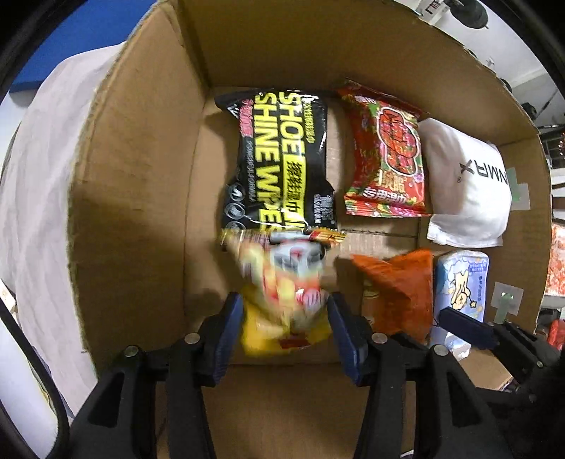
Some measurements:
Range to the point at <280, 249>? The camera is 12.3 cm from the point at <280, 249>.
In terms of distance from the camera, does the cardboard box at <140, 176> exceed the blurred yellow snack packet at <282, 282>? no
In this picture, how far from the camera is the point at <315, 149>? Its depth is about 13.6 cm.
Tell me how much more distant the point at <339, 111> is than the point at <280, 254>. Approximately 3.8 cm.
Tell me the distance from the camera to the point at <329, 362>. Estimated at 17.0 cm.
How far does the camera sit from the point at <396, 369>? It's 5.7 cm away.
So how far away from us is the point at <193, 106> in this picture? It's 12.6 cm away.
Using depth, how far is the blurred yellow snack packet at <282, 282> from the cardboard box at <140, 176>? It's about 9.1 cm.
